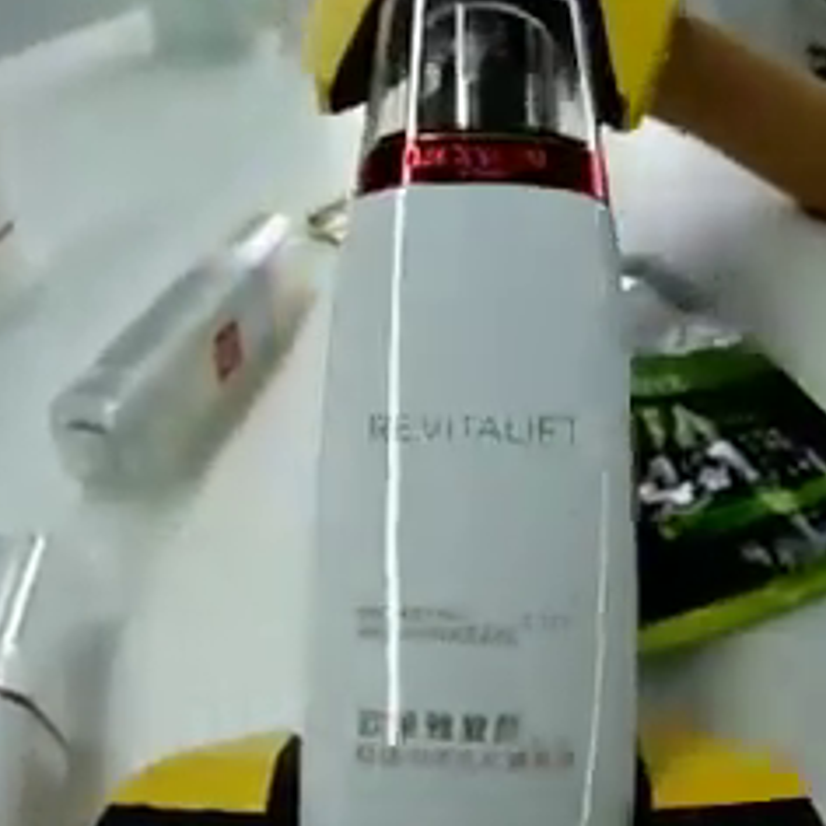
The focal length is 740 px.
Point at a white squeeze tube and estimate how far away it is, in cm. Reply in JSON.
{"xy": [470, 572], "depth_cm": 8.2}
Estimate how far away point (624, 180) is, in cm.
37.6
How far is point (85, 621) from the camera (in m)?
0.154
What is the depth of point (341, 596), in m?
0.084
